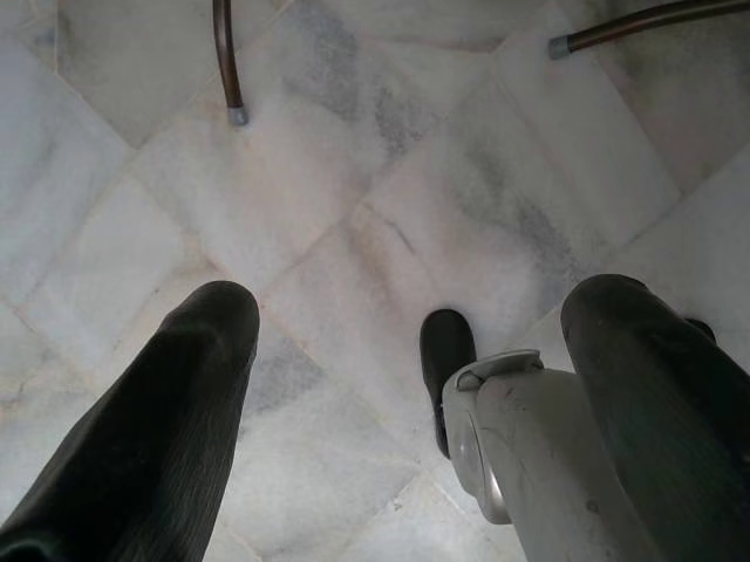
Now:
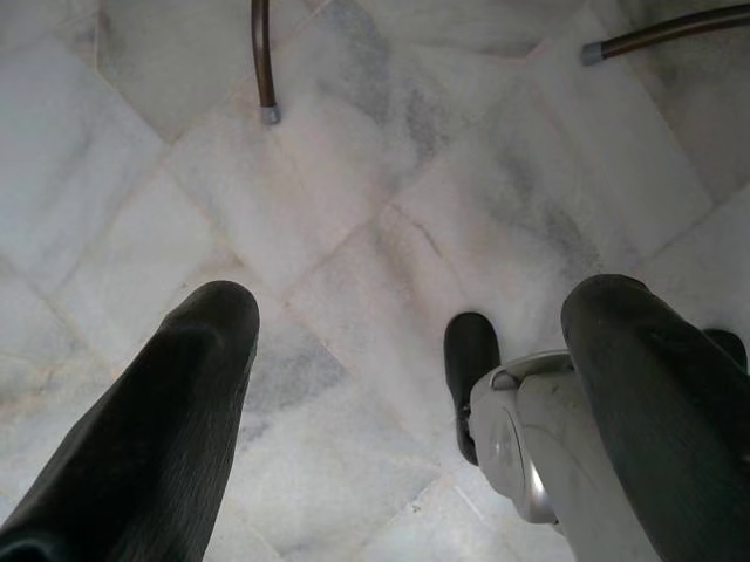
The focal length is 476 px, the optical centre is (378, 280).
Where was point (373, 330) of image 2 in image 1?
[348, 330]
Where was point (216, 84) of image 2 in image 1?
[181, 86]
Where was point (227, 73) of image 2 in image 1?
[193, 74]
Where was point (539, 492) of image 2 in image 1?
[497, 494]
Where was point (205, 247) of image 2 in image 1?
[176, 252]
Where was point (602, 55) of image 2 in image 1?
[569, 49]
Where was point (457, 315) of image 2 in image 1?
[432, 312]
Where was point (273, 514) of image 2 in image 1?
[255, 518]
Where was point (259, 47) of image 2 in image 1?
[223, 47]
